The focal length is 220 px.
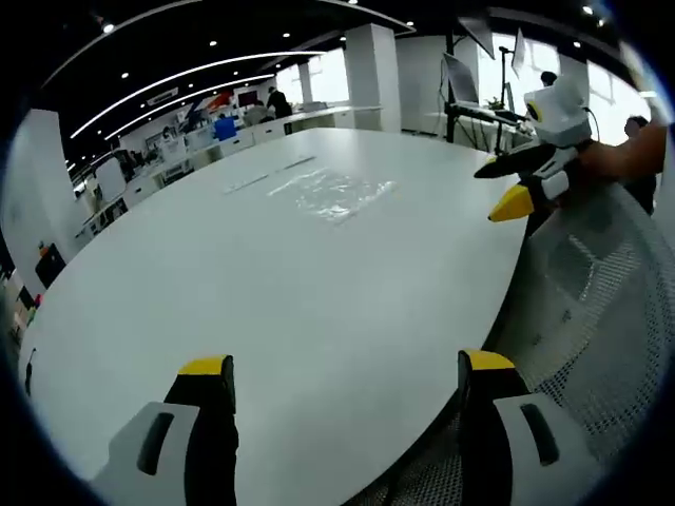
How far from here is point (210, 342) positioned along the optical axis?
0.617ft

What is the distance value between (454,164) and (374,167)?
21.3 cm

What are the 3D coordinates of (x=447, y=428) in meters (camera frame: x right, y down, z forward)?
(0.074, 0.124, 0.110)

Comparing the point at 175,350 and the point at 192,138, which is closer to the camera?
the point at 175,350

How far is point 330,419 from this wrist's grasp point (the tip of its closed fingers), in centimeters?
6.9

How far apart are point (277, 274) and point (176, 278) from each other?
181mm

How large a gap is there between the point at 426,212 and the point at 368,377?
0.260m

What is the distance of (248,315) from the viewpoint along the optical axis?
21.3 cm

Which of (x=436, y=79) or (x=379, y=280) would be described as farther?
(x=436, y=79)

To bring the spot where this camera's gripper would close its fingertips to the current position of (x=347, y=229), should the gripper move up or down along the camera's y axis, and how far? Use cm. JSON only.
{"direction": "up", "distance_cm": 8.7}

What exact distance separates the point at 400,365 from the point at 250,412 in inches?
5.03

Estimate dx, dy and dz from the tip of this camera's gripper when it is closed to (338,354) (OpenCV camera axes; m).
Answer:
(-0.002, 0.032, 0.049)

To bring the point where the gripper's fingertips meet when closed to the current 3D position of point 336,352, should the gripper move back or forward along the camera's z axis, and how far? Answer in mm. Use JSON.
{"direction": "forward", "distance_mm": 50}

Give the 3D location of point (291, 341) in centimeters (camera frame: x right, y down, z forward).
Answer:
(-4.7, 7.7, 18.7)

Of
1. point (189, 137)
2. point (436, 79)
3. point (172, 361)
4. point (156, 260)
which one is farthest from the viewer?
point (436, 79)

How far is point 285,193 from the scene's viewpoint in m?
0.442

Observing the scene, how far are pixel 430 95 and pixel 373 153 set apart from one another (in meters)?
3.848

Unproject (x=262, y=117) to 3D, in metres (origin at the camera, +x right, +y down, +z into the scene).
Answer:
(-1.278, -2.157, 2.830)

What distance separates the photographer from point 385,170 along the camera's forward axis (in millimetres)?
483

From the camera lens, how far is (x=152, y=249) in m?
0.361

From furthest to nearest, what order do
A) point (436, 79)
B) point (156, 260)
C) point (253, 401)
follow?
point (436, 79) → point (156, 260) → point (253, 401)

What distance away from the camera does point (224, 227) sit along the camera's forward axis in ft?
1.214

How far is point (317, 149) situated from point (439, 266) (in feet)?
2.187

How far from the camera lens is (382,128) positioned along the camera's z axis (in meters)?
3.360

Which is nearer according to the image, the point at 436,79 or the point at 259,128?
the point at 259,128

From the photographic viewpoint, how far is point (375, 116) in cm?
321.0

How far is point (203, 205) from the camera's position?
489mm
